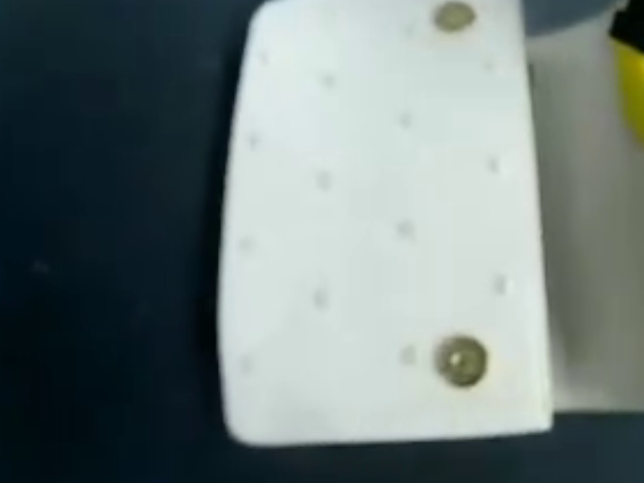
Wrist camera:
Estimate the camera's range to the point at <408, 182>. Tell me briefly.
Roughly 0.176 m from the viewpoint.
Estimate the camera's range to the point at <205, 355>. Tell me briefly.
Roughly 0.225 m from the viewpoint.
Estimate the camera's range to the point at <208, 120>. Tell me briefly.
Roughly 0.250 m from the viewpoint.
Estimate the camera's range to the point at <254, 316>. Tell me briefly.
Roughly 0.181 m from the viewpoint.
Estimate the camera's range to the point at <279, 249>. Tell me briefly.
Roughly 0.184 m from the viewpoint.
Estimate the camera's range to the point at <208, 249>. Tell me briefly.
Roughly 0.237 m from the viewpoint.
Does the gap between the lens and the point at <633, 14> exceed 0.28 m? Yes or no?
No
